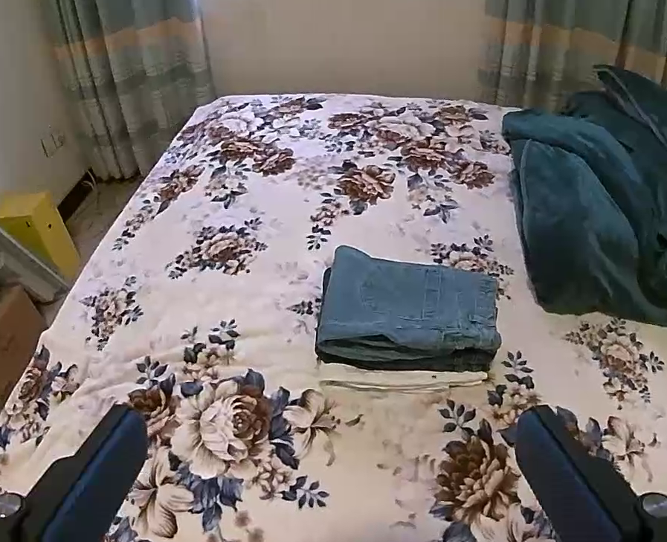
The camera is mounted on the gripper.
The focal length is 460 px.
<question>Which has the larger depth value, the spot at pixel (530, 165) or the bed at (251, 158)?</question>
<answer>The bed at (251, 158).</answer>
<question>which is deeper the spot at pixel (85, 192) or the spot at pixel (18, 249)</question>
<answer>The spot at pixel (85, 192).</answer>
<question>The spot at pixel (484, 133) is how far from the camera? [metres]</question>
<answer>1.35 metres.</answer>
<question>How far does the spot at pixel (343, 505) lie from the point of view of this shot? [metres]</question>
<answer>0.62 metres.</answer>
